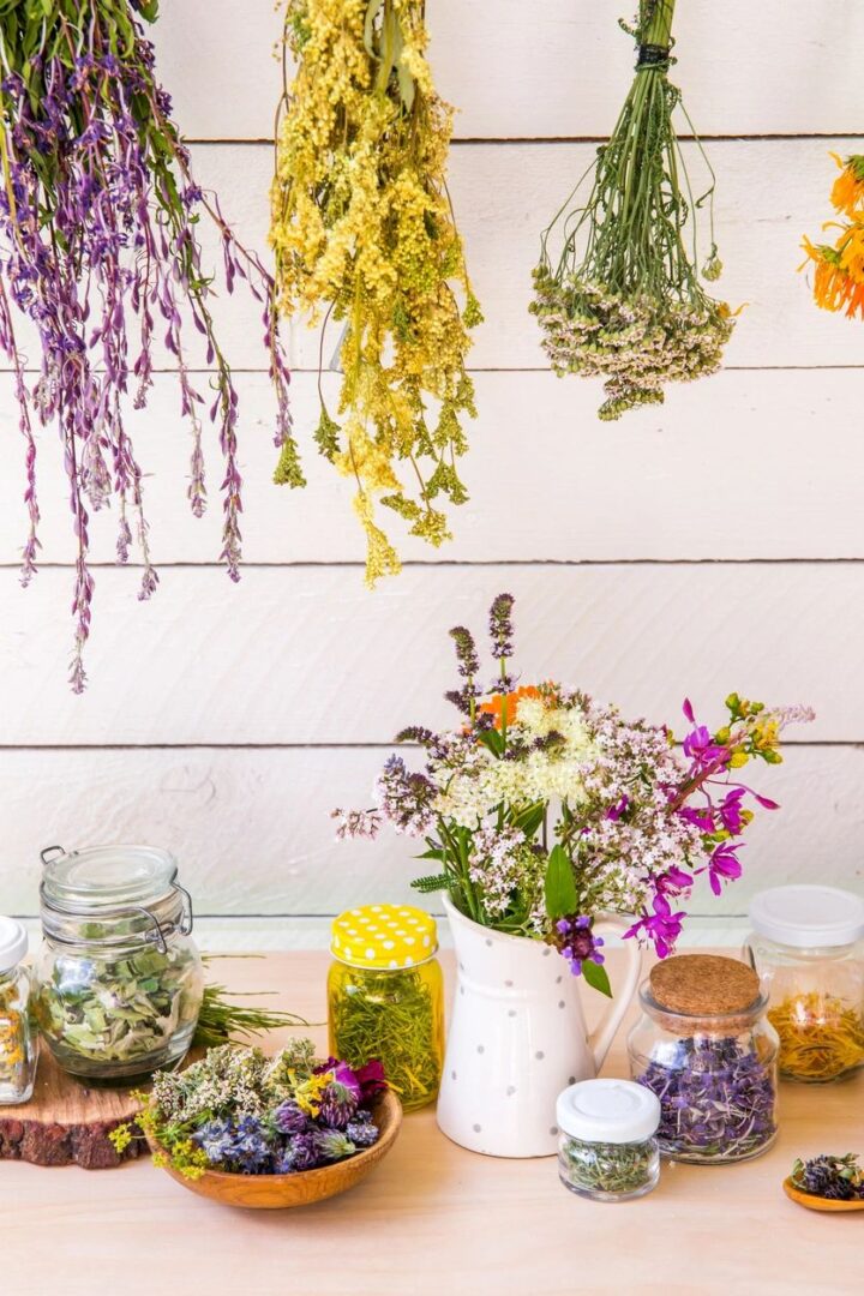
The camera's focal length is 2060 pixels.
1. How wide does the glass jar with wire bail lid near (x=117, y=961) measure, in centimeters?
9 cm
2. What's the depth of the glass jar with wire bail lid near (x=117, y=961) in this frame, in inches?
45 in
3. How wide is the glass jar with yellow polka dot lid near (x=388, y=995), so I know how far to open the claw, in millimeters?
66 mm
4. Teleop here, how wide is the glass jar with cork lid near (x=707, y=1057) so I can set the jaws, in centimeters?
8 cm
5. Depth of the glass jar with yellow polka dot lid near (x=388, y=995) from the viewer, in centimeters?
117 cm
